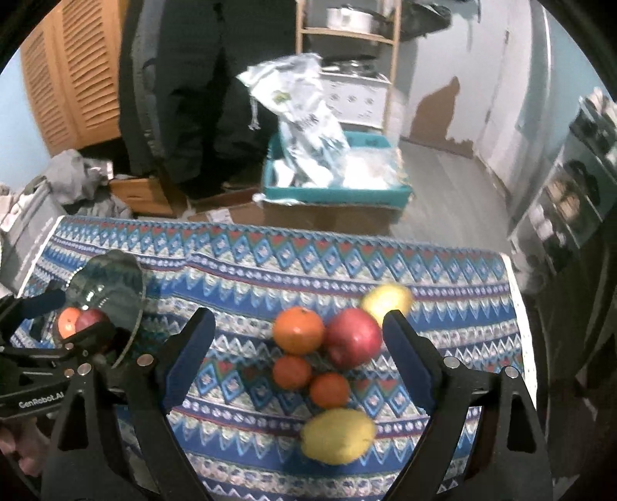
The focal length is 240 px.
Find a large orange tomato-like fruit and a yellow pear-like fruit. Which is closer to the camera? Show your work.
Large orange tomato-like fruit: at (299, 329), depth ≈ 26.3 cm
Yellow pear-like fruit: at (339, 435), depth ≈ 17.9 cm
Depths: 17.9 < 26.3
Answer: yellow pear-like fruit
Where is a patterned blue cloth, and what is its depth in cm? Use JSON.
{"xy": [236, 427], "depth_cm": 22.3}
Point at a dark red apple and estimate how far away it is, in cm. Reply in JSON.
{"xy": [352, 341], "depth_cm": 24.3}
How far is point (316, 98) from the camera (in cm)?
53.4
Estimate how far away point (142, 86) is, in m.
0.408
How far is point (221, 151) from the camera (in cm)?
63.6
